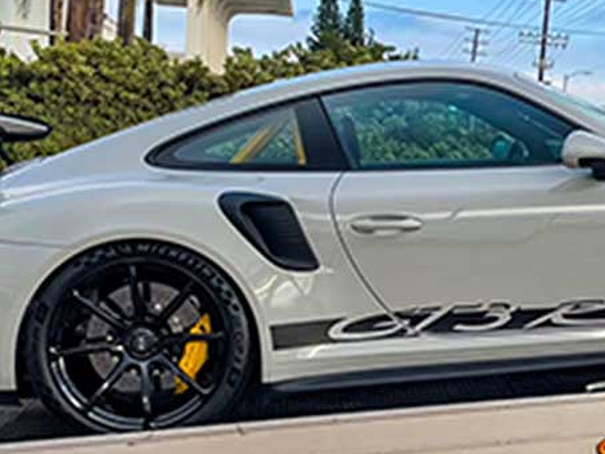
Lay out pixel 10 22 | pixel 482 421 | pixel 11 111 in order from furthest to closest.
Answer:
pixel 10 22 > pixel 11 111 > pixel 482 421

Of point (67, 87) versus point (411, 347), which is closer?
point (411, 347)

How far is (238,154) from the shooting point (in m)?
3.85

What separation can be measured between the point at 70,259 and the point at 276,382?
72 centimetres

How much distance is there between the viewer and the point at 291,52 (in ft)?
57.2

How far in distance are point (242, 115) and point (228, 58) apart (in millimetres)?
13539

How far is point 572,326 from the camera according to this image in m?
3.58

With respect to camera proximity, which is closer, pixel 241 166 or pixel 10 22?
pixel 241 166

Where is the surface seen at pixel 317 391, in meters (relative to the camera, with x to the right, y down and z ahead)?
(0.05, 0.52, 3.57)

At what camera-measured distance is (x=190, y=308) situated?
12.0 feet

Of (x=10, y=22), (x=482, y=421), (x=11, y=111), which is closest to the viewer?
(x=482, y=421)

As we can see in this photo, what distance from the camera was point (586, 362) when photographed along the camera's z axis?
11.8ft

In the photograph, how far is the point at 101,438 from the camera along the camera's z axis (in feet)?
11.2

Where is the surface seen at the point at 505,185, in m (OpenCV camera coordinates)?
(0.66, -0.14, 3.64)

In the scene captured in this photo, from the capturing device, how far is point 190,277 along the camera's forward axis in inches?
142

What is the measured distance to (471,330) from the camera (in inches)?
141

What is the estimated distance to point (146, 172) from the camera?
380 centimetres

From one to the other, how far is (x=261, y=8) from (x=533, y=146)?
34.6m

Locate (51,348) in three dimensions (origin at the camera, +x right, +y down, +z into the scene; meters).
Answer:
(-0.75, 0.37, 3.61)

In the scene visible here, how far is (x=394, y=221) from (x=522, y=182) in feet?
1.48

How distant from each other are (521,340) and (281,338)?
30.0 inches

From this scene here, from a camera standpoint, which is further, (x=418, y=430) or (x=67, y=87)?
(x=67, y=87)

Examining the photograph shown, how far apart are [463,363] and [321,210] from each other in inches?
26.1
